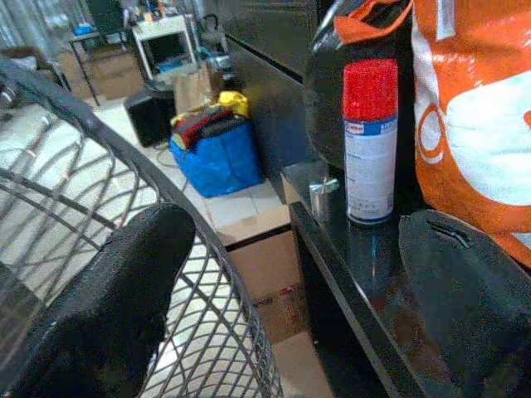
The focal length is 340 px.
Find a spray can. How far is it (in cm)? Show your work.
Pixel: (371, 137)
Edge pixels: (370, 59), (370, 221)
Apparent span = 221 − 59 = 162 px
Real span ≈ 19.0 cm
Depth = focal length × real span ÷ apparent span = 340 × 19.0 ÷ 162 = 39.9 cm
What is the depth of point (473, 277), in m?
0.07
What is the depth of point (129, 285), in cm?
6.8
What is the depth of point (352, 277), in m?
0.37
